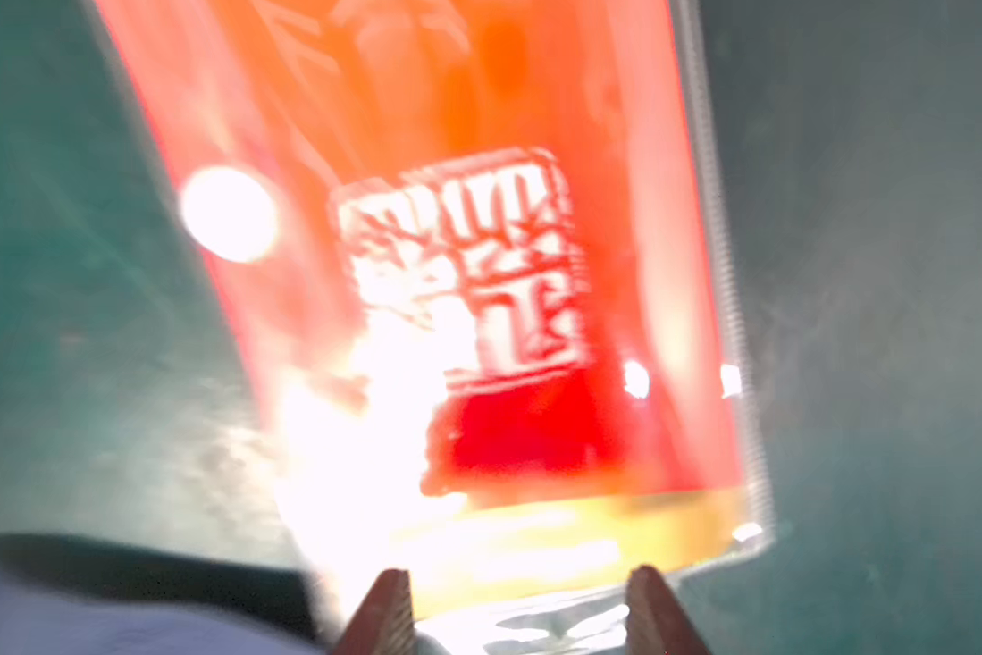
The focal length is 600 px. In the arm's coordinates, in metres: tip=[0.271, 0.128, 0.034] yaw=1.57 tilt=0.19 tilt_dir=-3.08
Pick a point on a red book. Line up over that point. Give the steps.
Red book: pixel (467, 113)
Spot straight below the gripper: (492, 558)
Error right in the picture: about -0.004 m
Error up in the picture: about 0.072 m
Picture right, in the arm's axes = (cos(yaw), sin(yaw)) = (cos(1.57), sin(1.57)) = (0.001, 1.000)
Picture up, in the arm's axes = (-sin(yaw), cos(yaw)) = (-1.000, 0.001)
Move = error right * picture right + error up * picture up = -0.004 * (0.001, 1.000) + 0.072 * (-1.000, 0.001) = (-0.072, -0.004) m
Goal = tip + move = (0.271, 0.128) + (-0.072, -0.004) = (0.199, 0.124) m
Length of the move = sqrt((-0.072)^2 + (-0.004)^2) = 0.072 m
Lined up already (within 0.02 m)? 0.072 >= 0.02, so no
